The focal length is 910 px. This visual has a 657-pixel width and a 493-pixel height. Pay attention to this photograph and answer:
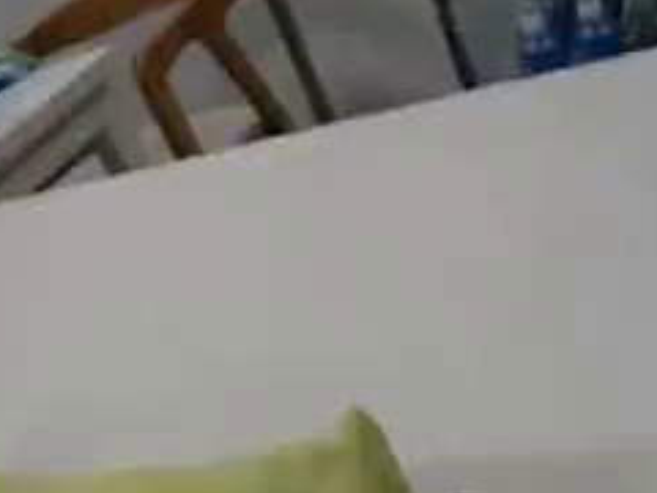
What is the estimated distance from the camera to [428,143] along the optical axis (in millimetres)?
485

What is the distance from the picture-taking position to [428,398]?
1.002 ft

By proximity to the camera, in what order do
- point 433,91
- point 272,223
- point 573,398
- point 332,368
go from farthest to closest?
point 433,91
point 272,223
point 332,368
point 573,398

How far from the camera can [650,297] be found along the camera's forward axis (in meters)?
0.302

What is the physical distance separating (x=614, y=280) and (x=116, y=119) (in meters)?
0.898

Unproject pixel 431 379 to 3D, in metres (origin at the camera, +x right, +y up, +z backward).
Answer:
(0.036, -0.047, -0.314)

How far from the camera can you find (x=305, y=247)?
0.441m

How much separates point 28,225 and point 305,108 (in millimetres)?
1544

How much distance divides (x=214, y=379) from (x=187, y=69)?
77.46 inches

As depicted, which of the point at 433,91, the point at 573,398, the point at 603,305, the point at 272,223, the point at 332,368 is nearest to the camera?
the point at 573,398

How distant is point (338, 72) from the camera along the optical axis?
6.853ft

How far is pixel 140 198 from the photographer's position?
1.977 ft

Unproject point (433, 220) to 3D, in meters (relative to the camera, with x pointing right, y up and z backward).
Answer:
(0.048, 0.011, -0.411)

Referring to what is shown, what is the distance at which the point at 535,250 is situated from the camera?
1.173 ft

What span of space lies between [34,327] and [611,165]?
1.027ft

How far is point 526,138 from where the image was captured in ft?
1.452

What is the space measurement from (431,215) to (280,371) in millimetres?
109

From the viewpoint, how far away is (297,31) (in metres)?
2.059

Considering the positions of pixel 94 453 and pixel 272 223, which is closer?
pixel 94 453

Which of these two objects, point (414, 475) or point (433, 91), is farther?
point (433, 91)

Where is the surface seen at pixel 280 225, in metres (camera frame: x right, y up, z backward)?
(-0.024, 0.010, -0.474)

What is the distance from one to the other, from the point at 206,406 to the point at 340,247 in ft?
0.347

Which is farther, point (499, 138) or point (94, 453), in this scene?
point (499, 138)
